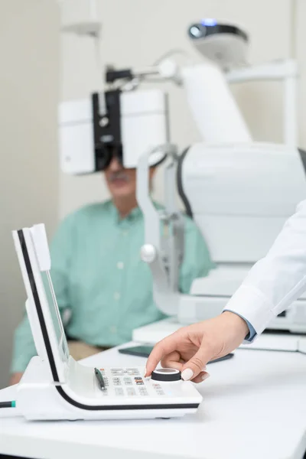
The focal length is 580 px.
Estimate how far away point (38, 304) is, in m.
0.773
